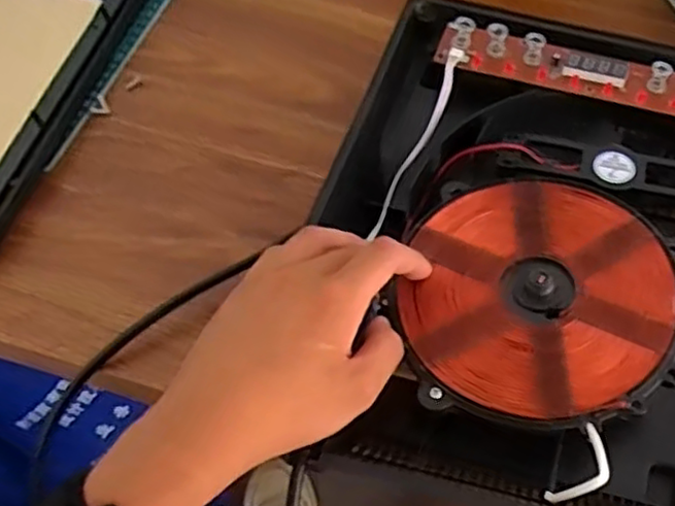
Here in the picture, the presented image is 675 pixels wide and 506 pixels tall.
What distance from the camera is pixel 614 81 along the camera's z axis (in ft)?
1.485

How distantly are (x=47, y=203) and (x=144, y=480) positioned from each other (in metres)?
0.263

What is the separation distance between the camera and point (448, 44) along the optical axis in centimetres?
48.7

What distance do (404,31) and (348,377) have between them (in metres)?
0.278

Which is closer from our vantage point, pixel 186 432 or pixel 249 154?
pixel 186 432

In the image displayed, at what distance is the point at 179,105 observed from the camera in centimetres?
55.3

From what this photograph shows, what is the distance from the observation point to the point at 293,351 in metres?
0.311

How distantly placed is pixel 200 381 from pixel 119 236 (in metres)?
0.200

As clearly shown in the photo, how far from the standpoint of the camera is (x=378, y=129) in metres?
0.467

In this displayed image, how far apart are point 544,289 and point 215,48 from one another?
13.55 inches

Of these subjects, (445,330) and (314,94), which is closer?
(445,330)

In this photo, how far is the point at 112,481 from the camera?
11.77 inches

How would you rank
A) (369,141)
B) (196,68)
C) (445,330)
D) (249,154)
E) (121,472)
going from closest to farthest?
(121,472) < (445,330) < (369,141) < (249,154) < (196,68)

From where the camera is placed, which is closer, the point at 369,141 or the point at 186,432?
the point at 186,432

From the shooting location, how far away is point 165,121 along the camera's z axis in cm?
54.4

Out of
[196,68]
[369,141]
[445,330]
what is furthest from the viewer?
[196,68]

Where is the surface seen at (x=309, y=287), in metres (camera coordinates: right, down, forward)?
(-0.011, 0.017, 0.326)

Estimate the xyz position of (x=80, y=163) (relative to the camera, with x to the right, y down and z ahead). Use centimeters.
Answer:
(-16.6, -5.6, 52.6)

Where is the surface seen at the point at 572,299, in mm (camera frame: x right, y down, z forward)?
(126, 24, 359)

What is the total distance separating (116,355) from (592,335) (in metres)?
0.269

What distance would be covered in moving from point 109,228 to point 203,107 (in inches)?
4.64

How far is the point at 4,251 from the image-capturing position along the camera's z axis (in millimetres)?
483

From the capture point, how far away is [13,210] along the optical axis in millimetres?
499
